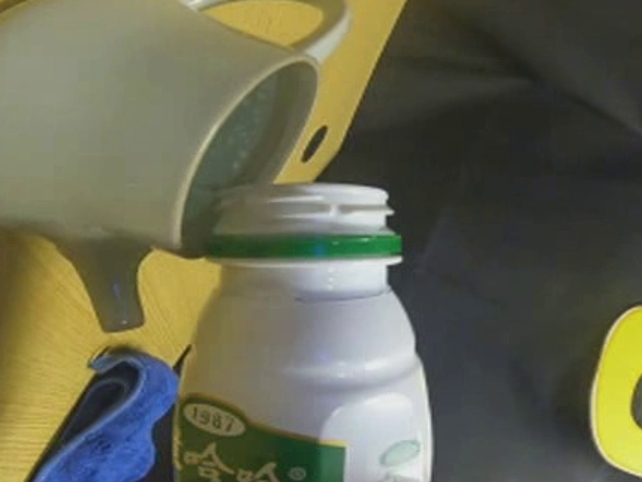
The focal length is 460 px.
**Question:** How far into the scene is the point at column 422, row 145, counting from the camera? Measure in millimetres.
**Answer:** 621 mm, roughly.

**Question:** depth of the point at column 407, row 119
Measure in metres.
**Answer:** The depth is 0.628 m.

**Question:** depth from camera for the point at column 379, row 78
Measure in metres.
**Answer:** It's roughly 0.638 m from the lens.

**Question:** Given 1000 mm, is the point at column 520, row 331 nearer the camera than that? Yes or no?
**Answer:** Yes

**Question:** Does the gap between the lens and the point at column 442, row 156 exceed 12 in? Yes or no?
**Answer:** Yes

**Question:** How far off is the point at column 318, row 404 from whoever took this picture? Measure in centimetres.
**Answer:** Around 7.6 cm.

